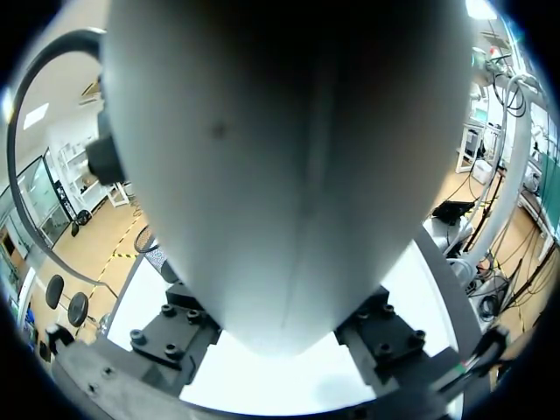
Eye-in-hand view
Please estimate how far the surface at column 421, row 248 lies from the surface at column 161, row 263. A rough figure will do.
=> 47 cm
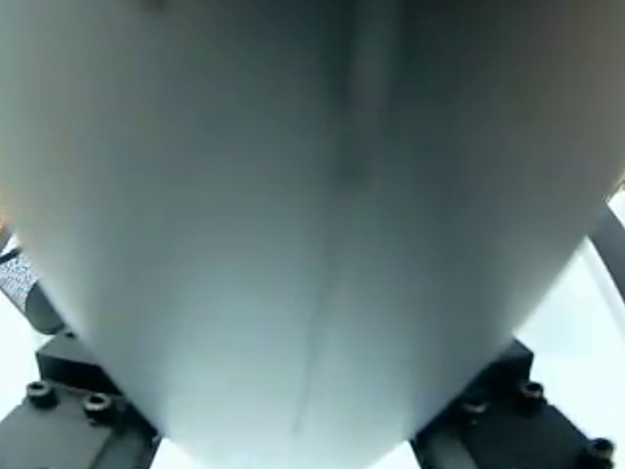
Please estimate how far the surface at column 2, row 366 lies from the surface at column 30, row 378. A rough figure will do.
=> 4 cm
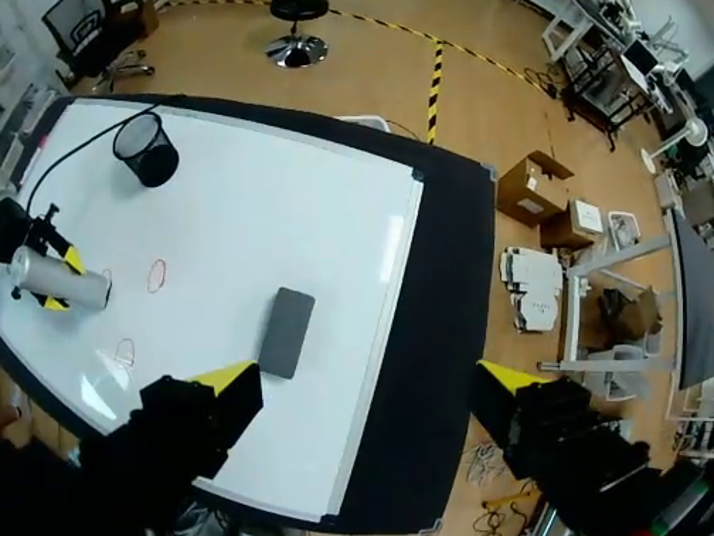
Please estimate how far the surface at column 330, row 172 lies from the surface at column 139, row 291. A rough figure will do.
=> 35 cm
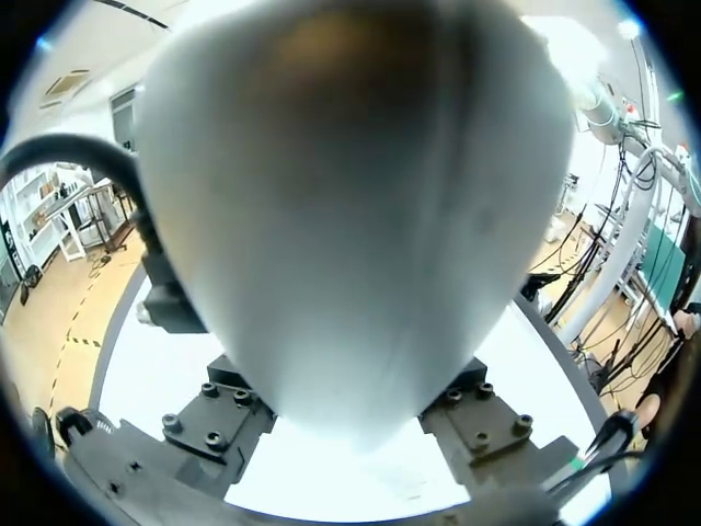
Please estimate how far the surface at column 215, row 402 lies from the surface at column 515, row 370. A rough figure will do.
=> 29 cm
